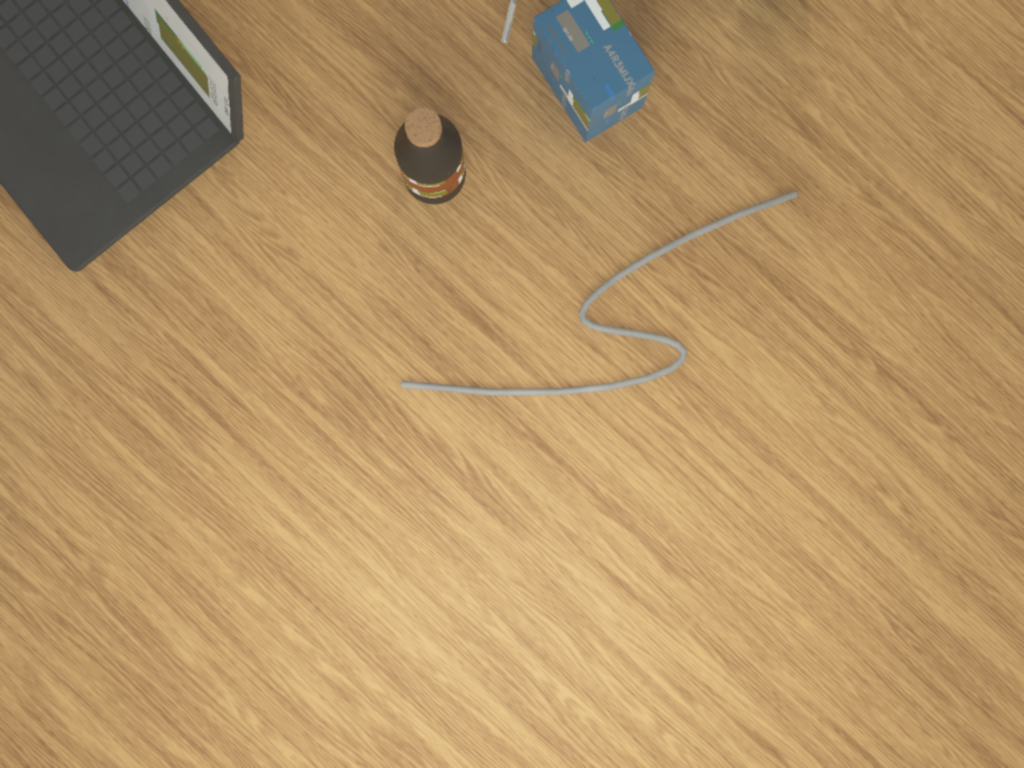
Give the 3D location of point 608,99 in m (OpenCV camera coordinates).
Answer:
(0.084, -0.248, 1.653)

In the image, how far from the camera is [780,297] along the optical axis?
1.797 m

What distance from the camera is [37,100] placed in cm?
179.6

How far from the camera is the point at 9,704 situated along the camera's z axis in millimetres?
1774

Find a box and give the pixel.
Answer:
[591, 63]

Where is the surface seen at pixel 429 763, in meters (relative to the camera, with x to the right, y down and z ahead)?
(-0.077, 0.355, 1.770)

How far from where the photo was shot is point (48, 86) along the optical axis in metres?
1.796

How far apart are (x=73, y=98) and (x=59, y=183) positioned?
0.270 ft

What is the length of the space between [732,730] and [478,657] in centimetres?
24.7

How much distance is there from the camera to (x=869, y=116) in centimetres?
180.7

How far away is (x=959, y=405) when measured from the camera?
179.0 cm

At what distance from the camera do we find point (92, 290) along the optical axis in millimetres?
1797

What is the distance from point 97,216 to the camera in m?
1.789

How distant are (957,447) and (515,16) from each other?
58.7 centimetres

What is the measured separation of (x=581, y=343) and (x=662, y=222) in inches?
5.47
